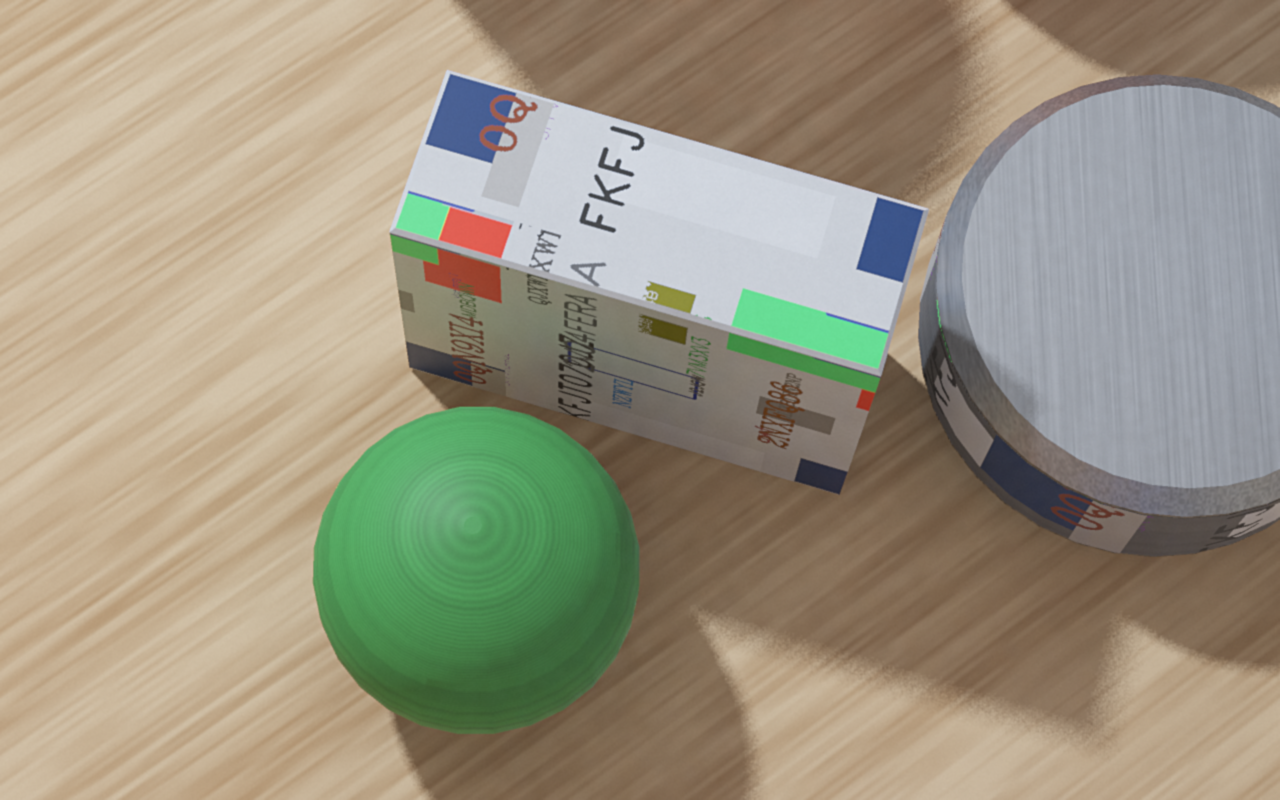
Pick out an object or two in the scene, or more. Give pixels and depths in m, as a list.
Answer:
- box (649, 280): 0.459 m

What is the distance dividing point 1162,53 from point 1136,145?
5.2cm

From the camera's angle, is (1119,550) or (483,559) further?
(1119,550)

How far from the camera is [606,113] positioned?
54.5cm

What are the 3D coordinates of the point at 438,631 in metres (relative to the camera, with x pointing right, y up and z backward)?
(-0.033, -0.038, -0.459)

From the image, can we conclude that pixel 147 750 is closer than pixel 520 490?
No

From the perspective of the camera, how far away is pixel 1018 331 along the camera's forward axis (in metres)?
0.496

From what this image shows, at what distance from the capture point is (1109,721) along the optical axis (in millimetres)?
510

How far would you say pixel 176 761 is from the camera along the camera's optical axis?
50.2cm

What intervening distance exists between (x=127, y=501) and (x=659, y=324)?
0.116 m

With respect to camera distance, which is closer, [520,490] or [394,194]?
[520,490]

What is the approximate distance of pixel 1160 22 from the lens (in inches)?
21.84

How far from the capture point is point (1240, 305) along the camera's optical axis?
499 millimetres

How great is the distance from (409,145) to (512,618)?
121mm

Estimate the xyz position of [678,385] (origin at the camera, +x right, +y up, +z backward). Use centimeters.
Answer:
(0.7, 0.3, -49.0)

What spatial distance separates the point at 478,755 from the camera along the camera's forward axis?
0.504 m

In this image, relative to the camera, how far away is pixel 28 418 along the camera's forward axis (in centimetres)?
52.2

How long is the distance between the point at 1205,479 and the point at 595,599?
0.361ft
